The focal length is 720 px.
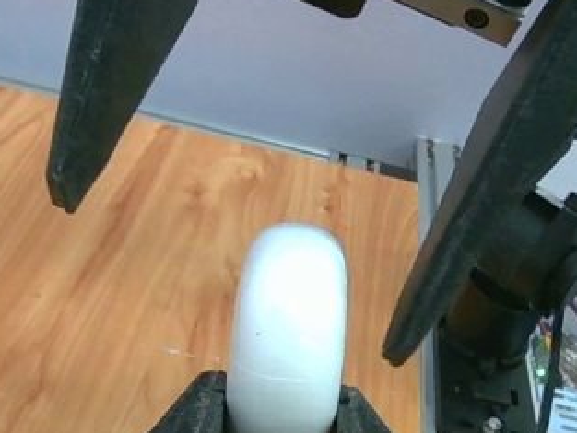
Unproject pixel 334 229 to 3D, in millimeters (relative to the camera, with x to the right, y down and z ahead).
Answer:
(40, 13, 638)

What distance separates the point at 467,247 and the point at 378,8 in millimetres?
640

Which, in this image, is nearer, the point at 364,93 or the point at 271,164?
the point at 271,164

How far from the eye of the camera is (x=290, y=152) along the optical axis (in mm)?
794

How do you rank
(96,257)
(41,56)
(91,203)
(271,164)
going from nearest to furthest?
(96,257), (91,203), (271,164), (41,56)

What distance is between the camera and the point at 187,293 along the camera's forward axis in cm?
53.6

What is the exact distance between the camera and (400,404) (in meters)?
0.488

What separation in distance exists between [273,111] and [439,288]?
2.263 feet

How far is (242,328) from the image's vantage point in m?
0.122

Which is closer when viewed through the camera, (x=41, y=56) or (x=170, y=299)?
(x=170, y=299)

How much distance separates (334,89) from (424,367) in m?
0.365

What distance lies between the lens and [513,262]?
0.456 m

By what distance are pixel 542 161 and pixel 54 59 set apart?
763mm

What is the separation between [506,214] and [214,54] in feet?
2.247

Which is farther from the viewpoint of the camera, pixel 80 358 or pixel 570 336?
pixel 570 336

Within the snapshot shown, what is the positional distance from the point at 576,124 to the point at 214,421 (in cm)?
7.8

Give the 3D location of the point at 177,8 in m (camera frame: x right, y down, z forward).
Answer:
(-0.024, -0.045, 0.162)

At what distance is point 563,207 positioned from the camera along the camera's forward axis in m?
0.443

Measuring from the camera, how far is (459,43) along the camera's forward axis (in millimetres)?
747

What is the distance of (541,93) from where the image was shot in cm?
12.4

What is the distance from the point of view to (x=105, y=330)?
490mm

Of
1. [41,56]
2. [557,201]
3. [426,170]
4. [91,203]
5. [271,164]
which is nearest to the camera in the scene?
[557,201]

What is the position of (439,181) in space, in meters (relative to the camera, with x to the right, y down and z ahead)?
(0.153, -0.034, 0.743)
